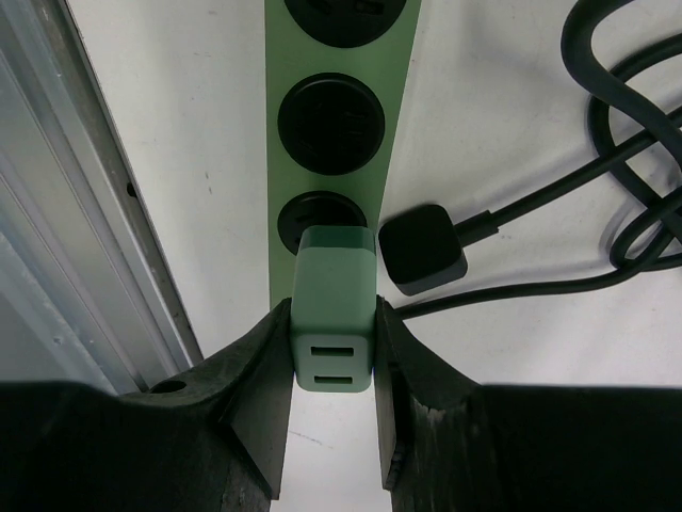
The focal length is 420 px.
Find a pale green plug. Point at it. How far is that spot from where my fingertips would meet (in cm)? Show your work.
Where the fingertips would meet: at (334, 305), depth ~ 14.9 cm
Pale green plug: at (333, 280), depth ~ 13.1 cm
Ahead = object depth - fingertip depth = 13.1 - 14.9 = -1.8 cm
Right of the fingertips ~ 0.0 cm
Down from the fingertips ~ -1.0 cm
Total distance = sqrt(ahead**2 + right**2 + down**2) = sqrt((-1.8)**2 + 0.0**2 + (-1.0)**2) = 2.1 cm
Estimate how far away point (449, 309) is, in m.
0.255
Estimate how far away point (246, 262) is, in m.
0.228
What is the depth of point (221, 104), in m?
0.169
